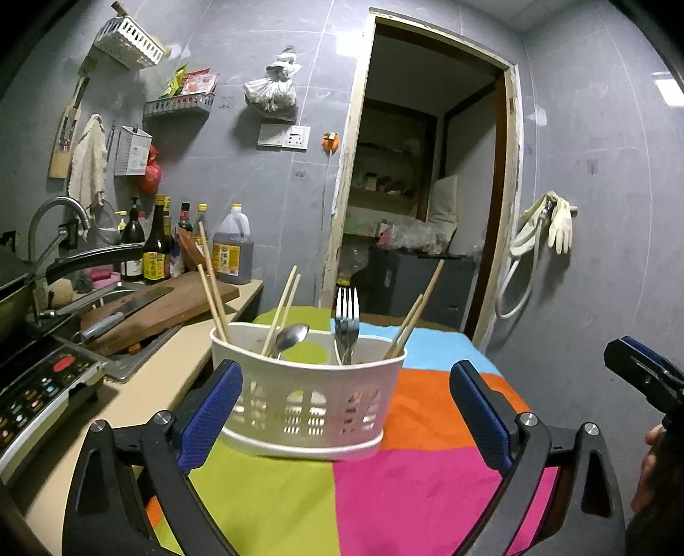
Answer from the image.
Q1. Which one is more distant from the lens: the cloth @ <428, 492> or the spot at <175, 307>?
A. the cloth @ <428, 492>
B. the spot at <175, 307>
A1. B

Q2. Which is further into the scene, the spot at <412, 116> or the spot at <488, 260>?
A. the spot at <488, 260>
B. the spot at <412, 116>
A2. B

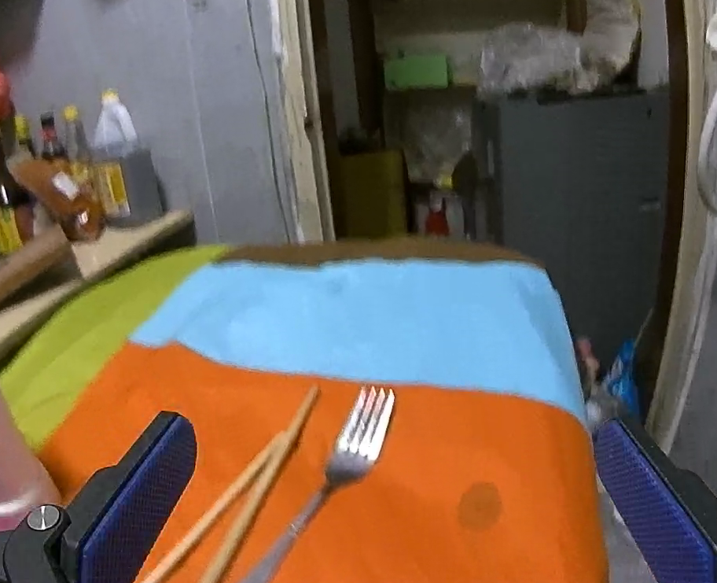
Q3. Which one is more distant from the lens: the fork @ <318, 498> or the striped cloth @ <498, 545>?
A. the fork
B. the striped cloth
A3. A

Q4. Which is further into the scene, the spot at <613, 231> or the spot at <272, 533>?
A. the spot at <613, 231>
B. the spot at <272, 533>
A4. A

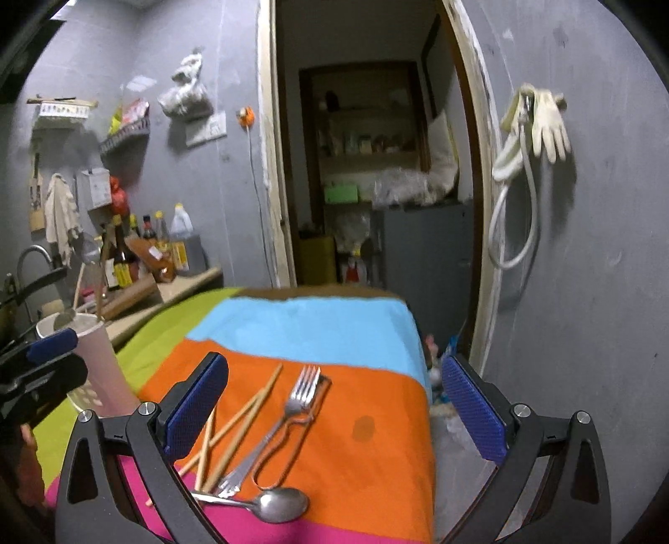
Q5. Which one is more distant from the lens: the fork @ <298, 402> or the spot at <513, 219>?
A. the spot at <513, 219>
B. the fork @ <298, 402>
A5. A

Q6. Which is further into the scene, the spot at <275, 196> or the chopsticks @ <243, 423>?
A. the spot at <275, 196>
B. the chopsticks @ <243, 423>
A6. A

